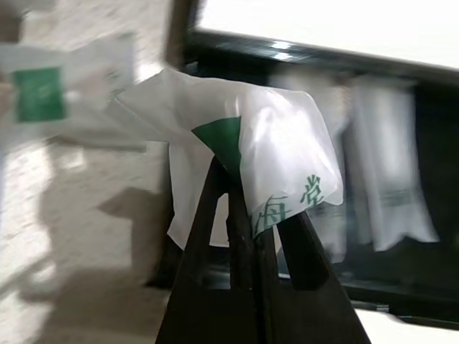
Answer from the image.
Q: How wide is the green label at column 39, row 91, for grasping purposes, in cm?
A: My estimate is 2.8 centimeters.
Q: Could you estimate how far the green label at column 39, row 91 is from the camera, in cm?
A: 26.1 centimeters or so.
